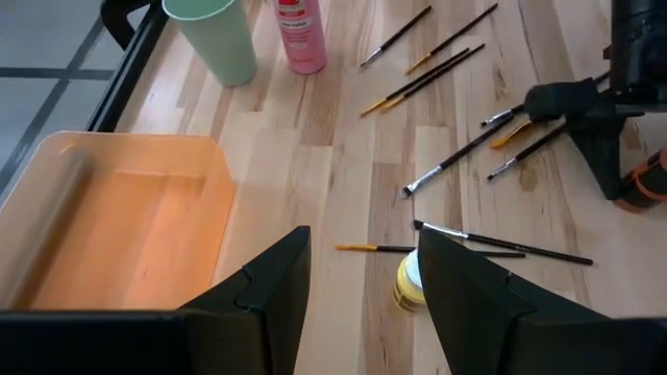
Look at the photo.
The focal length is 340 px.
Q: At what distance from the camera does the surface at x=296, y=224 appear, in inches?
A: 13.2 inches, roughly.
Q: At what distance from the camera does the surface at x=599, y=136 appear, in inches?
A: 11.7 inches, roughly.
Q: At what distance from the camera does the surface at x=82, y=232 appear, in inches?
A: 13.8 inches, roughly.
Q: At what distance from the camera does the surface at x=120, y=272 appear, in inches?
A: 13.0 inches, roughly.
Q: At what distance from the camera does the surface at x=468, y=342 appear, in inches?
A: 2.9 inches, roughly.
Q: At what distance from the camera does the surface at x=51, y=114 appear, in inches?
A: 64.8 inches, roughly.
